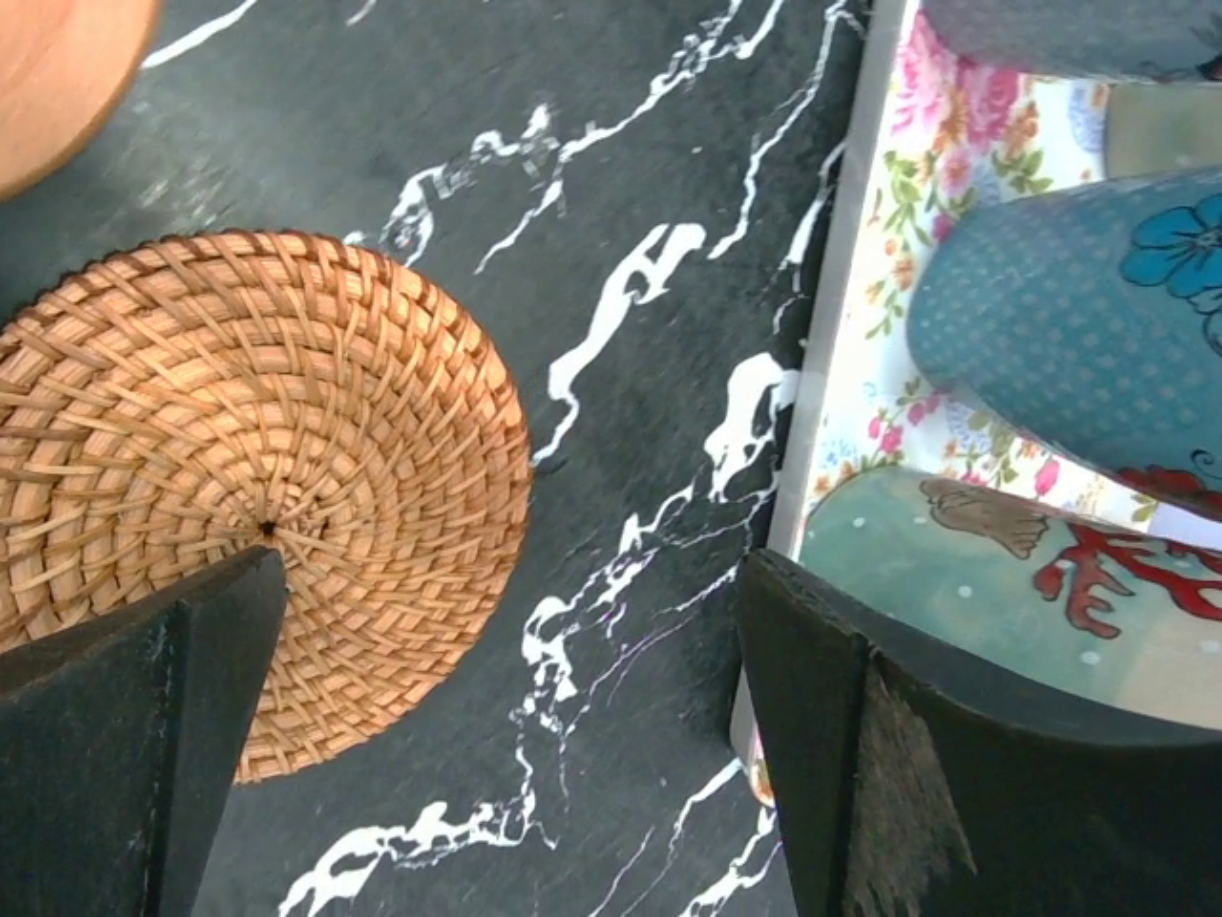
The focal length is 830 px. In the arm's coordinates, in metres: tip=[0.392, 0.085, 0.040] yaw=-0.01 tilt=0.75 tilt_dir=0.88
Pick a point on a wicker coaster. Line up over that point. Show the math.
Wicker coaster: at (247, 390)
Spot straight below the gripper: (464, 537)
Offset right in the image ≈ -0.035 m
Offset up in the image ≈ 0.032 m
Image right, in the arm's axes = (cos(yaw), sin(yaw)) = (cos(-0.01), sin(-0.01)) = (1.000, -0.010)
Image up, in the arm's axes = (-sin(yaw), cos(yaw)) = (0.010, 1.000)
Move = offset right * image right + offset up * image up = -0.035 * (1.000, -0.010) + 0.032 * (0.010, 1.000) = (-0.035, 0.032) m
New position = tip + move = (0.392, 0.085) + (-0.035, 0.032) = (0.357, 0.117) m
Length of the move = sqrt((-0.035)^2 + 0.032^2) = 0.047 m
Lined up to begin with (within 0.02 m)? 0.047 >= 0.02, so no
